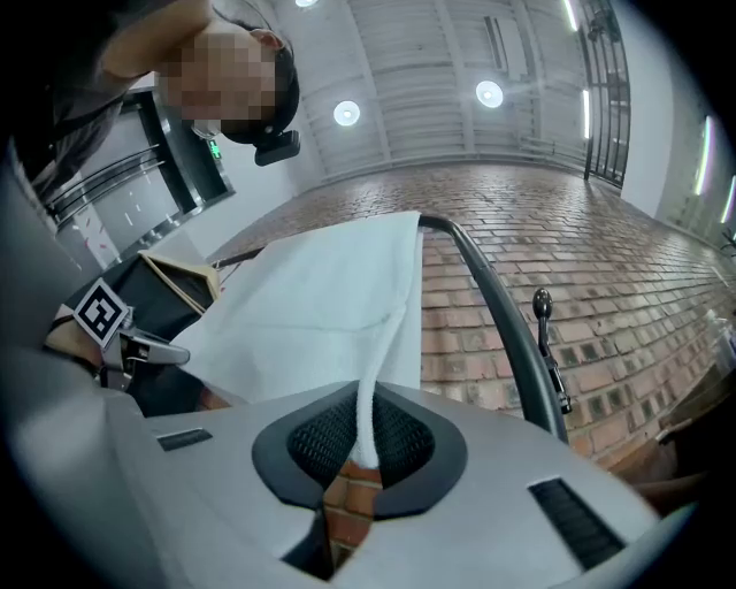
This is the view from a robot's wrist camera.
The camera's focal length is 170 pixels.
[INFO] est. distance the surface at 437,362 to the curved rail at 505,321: 0.23 metres
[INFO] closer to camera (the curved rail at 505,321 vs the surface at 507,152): The curved rail at 505,321
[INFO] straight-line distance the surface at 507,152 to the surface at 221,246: 5.85 metres
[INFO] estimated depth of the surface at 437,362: 0.32 metres
